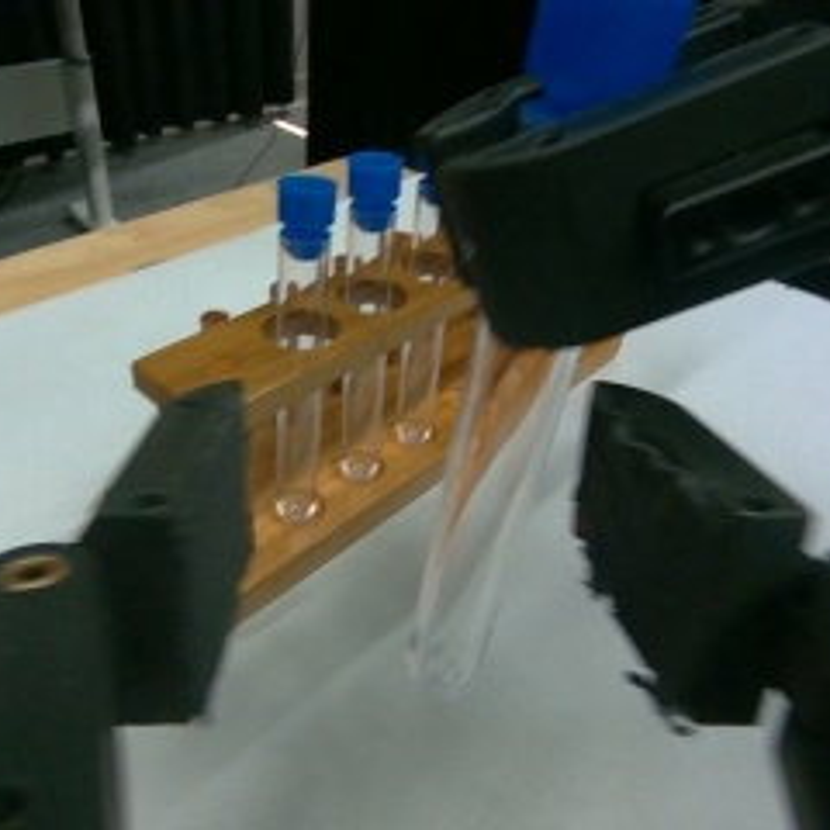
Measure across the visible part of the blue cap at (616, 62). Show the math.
Physical span ≈ 1.5 cm
Edge pixels: (527, 62), (676, 62)
Apparent span = 676 − 527 = 149 px
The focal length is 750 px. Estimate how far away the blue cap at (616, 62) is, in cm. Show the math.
Depth = focal length × physical span / apparent span = 750 × 1.5 / 149 = 7.6 cm
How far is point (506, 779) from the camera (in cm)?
20.3
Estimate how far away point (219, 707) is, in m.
0.215
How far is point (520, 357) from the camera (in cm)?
9.1
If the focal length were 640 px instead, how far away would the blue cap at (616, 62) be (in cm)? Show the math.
Depth = focal length × physical span / apparent span = 640 × 1.5 / 149 = 6.4 cm
